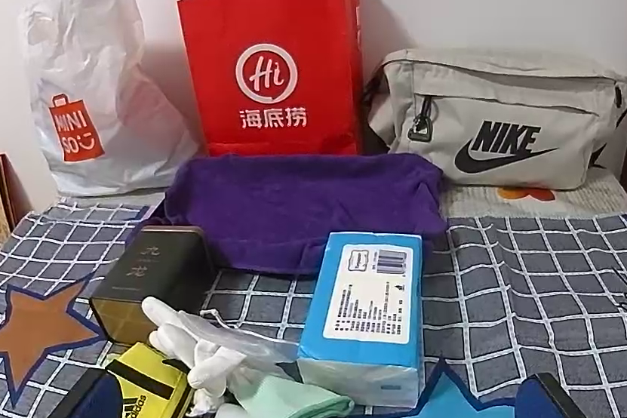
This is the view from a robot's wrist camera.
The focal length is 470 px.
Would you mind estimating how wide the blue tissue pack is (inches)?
Approximately 3.5 in.
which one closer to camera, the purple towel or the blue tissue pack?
The blue tissue pack.
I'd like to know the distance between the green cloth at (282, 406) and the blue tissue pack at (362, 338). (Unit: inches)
Approximately 3.1 in.
